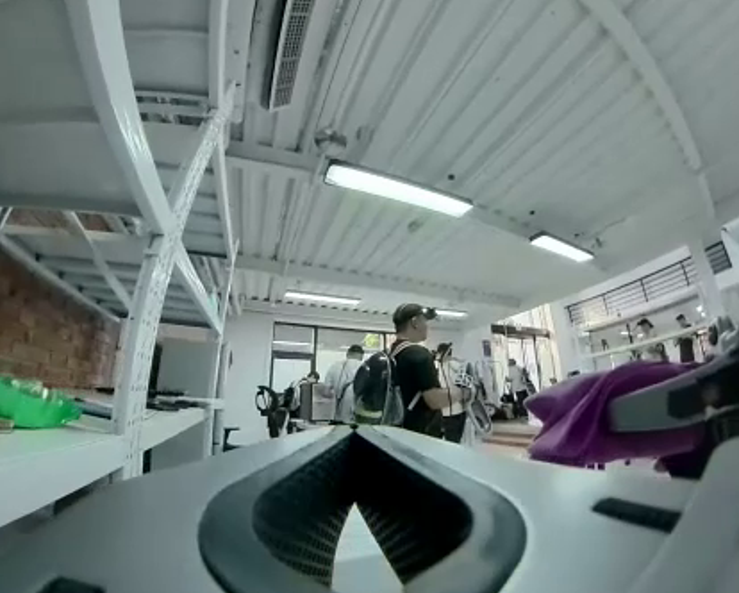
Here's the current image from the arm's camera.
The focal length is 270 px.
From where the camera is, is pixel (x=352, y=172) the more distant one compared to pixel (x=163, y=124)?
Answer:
yes
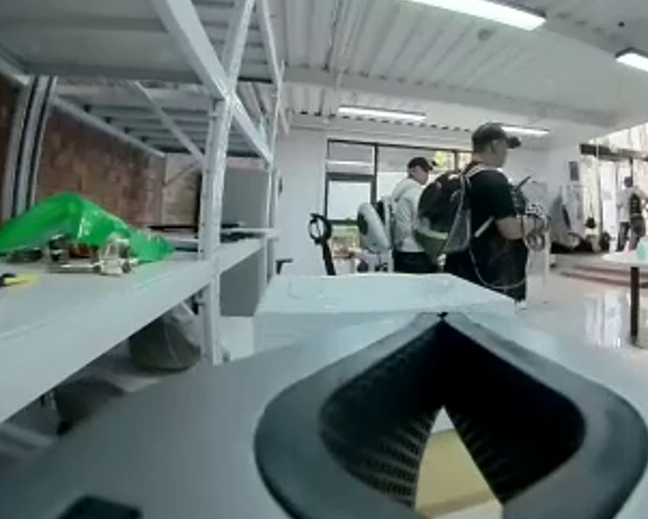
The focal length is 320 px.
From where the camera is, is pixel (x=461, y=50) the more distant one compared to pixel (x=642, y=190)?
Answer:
no
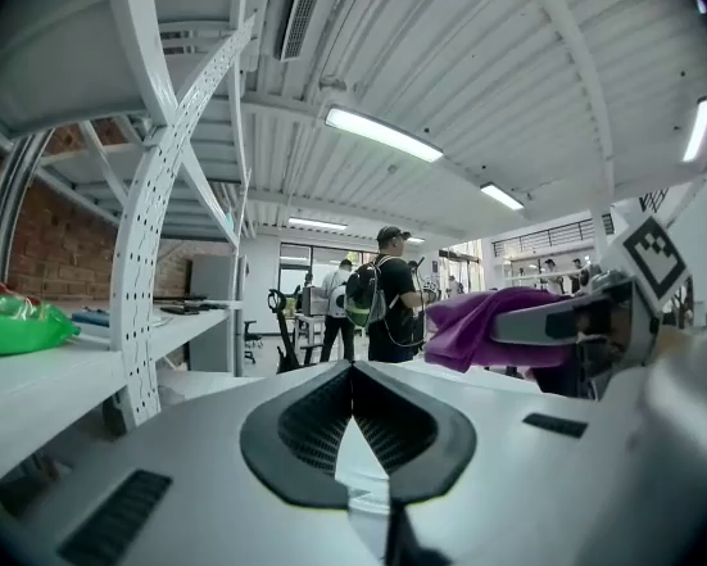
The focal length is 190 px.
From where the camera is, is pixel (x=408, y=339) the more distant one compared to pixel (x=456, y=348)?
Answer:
yes
